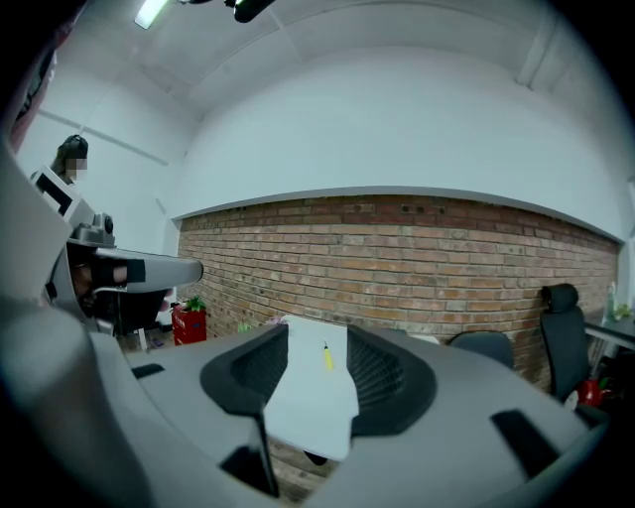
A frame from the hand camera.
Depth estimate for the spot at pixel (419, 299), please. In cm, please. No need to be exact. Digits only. 61
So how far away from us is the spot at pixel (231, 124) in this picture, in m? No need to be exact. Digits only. 1.08
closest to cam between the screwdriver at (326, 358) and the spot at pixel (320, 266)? screwdriver at (326, 358)
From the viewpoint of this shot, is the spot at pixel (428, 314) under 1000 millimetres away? Yes.
